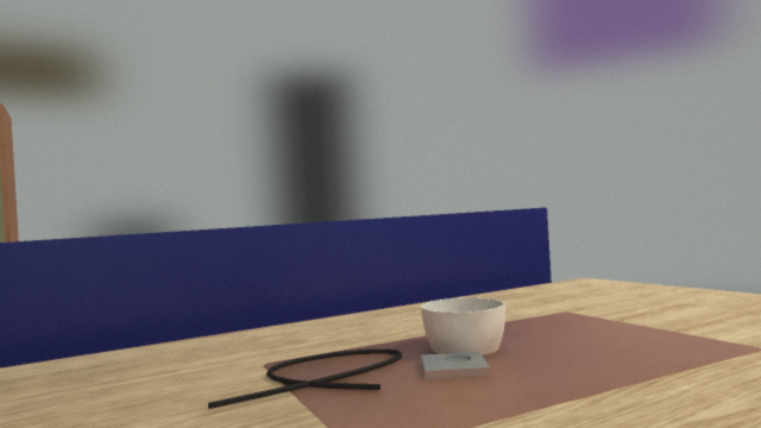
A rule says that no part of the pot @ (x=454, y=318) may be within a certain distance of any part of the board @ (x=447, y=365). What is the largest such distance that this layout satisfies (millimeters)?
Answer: 11
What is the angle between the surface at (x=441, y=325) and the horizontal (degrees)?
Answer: 85
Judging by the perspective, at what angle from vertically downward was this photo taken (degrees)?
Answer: 90
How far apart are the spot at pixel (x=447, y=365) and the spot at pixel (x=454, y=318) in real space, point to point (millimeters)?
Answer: 71
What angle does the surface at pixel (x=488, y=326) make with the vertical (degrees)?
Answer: 7
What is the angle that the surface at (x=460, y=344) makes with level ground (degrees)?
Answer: 74
